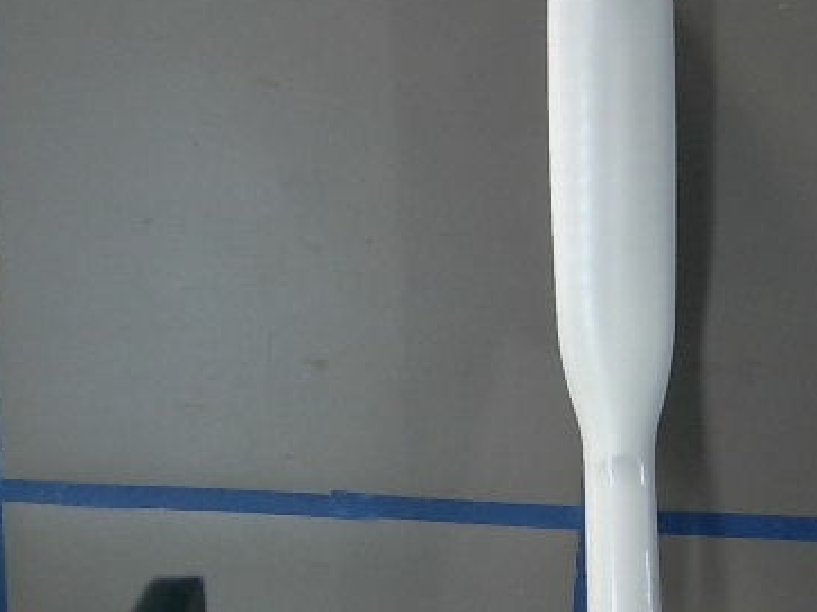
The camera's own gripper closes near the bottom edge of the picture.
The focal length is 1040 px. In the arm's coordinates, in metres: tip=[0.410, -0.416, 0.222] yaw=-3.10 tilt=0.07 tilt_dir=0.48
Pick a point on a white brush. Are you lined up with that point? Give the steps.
White brush: at (608, 14)
Going straight down, the gripper lands at: (514, 297)
Offset right in the picture ≈ 0.028 m
Offset up in the picture ≈ 0.100 m
Picture right, in the arm's axes = (cos(yaw), sin(yaw)) = (cos(-3.10), sin(-3.10)) = (-0.999, -0.042)
Picture up, in the arm's axes = (-sin(yaw), cos(yaw)) = (0.042, -0.999)
Move = offset right * picture right + offset up * picture up = 0.028 * (-0.999, -0.042) + 0.100 * (0.042, -0.999) = (-0.024, -0.101) m
New position = tip + move = (0.410, -0.416) + (-0.024, -0.101) = (0.386, -0.517) m
Distance to move = sqrt((-0.024)^2 + (-0.101)^2) = 0.104 m
Lined up (within 0.02 m)? 0.104 >= 0.02, so no
